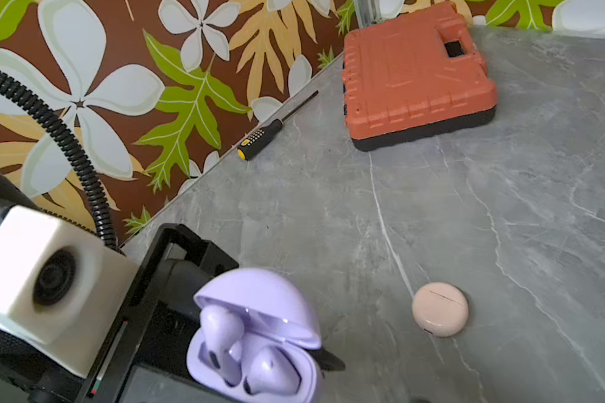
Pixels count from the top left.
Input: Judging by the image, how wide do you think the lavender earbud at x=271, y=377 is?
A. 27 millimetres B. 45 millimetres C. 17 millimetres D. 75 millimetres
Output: C. 17 millimetres
